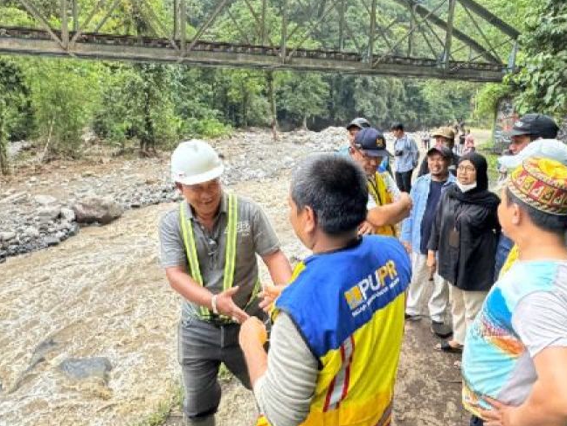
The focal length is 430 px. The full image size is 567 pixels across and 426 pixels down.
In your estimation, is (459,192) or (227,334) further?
(459,192)

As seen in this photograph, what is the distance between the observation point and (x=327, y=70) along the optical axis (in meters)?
12.6

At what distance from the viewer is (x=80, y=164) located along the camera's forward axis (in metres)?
18.1

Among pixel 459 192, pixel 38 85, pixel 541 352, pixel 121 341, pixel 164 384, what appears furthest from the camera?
pixel 38 85

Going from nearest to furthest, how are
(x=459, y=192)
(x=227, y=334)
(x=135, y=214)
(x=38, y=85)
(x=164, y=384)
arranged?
(x=227, y=334)
(x=459, y=192)
(x=164, y=384)
(x=135, y=214)
(x=38, y=85)

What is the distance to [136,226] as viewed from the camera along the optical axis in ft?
34.5

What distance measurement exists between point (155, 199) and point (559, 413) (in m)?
12.6

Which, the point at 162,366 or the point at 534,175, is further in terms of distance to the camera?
the point at 162,366

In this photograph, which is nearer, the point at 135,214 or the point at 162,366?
the point at 162,366

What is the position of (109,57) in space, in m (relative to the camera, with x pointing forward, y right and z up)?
(9.58, -4.02, 3.61)

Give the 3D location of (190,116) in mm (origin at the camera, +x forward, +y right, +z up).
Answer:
(31975, -7100, 7353)

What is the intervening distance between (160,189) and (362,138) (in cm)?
1168

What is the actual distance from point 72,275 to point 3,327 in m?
1.74

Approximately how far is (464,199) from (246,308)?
6.32 ft

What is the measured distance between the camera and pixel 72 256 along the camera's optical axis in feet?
28.3

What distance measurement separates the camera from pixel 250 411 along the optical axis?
3472mm

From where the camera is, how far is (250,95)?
1499 inches

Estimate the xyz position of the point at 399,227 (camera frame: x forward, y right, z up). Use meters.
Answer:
(4.97, 1.30, -0.14)

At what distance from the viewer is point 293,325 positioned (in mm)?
1287

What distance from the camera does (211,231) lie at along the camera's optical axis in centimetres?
242

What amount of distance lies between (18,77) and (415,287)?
1530 centimetres

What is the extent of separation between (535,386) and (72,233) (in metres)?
10.2

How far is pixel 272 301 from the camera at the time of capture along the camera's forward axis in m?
1.63
